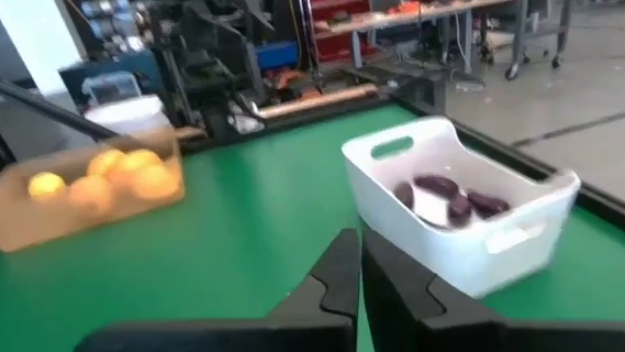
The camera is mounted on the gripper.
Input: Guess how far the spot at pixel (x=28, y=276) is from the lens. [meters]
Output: 0.419 m.
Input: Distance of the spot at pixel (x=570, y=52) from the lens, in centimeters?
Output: 344.6 cm.
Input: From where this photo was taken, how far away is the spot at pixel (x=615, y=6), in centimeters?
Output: 423.4 cm.
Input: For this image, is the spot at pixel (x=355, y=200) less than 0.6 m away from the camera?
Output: Yes.
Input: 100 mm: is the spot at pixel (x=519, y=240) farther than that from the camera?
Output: Yes.
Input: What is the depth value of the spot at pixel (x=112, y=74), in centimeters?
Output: 236.1 cm.
